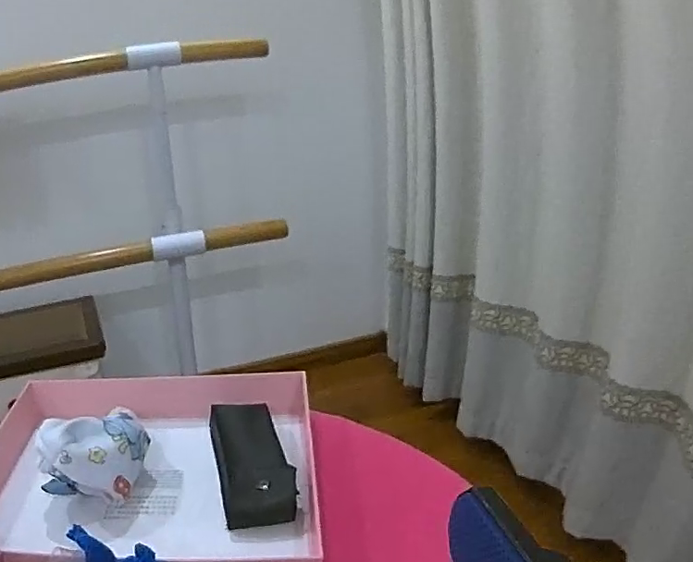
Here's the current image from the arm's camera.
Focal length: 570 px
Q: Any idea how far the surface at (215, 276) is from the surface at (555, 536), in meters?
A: around 1.30 m
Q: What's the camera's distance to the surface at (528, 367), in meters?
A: around 1.47 m
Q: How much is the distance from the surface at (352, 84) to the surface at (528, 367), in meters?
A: around 1.03 m
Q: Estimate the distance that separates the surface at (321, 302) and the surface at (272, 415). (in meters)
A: around 1.48 m
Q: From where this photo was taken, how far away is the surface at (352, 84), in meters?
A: around 1.81 m
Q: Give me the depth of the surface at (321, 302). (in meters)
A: around 2.05 m
